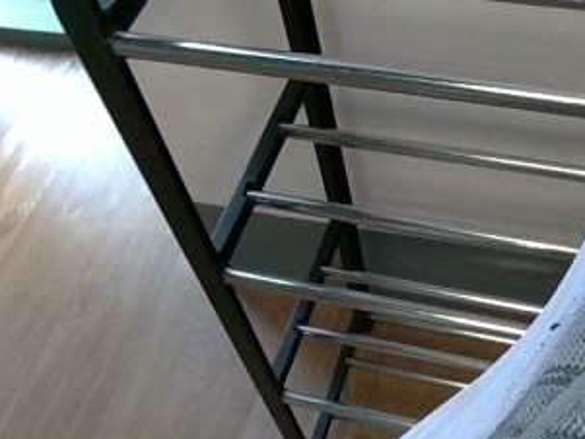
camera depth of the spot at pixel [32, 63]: 46 inches
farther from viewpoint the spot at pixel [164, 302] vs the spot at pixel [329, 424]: The spot at pixel [164, 302]
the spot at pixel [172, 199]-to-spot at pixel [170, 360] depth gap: 17 inches
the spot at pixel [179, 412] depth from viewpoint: 30 inches
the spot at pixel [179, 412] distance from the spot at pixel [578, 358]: 28 inches
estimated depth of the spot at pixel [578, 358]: 4 inches
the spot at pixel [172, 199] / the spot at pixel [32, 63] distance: 35 inches
